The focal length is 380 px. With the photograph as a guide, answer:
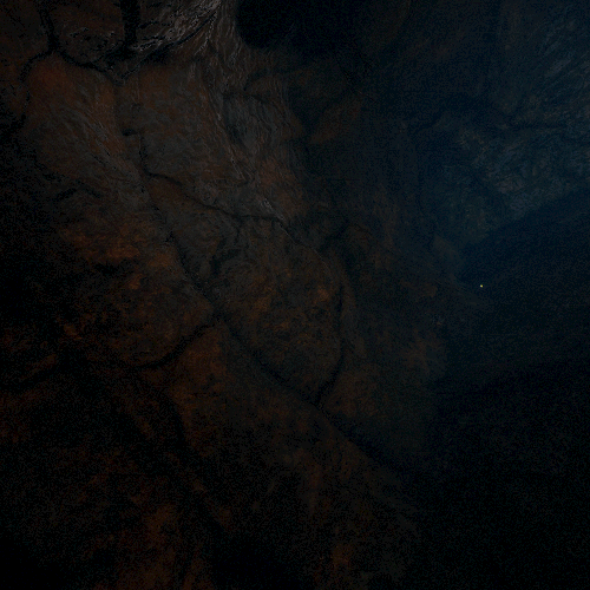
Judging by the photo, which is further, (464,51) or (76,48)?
(464,51)

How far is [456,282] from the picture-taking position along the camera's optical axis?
7574 mm

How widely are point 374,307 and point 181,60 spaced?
3.75m

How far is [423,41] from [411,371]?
594 cm

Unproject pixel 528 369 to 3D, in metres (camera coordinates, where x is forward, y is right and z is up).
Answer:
(3.62, 2.29, -0.74)

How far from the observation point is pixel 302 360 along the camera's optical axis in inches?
158

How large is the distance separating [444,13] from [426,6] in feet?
1.84

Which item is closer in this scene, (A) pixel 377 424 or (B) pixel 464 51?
(A) pixel 377 424

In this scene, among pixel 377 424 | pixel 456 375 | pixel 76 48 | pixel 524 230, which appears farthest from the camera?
pixel 524 230

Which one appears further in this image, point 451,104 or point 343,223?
point 451,104

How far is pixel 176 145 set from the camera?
3.88 meters

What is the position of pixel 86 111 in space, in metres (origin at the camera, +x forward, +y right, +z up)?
(3.18, -1.68, 1.48)

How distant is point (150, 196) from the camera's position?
12.1 feet

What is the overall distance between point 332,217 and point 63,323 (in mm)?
4108

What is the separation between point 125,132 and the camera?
11.7 feet

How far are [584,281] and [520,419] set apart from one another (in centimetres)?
282

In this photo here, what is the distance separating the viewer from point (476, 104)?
8.87 metres

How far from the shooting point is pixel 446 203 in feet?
33.4

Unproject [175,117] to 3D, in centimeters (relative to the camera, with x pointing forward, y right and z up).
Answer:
(384, -118, 174)

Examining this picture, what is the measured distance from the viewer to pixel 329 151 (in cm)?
644

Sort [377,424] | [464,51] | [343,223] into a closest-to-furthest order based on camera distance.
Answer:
[377,424]
[343,223]
[464,51]

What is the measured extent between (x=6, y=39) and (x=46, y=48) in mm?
249

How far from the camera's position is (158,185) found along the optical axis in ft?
12.3
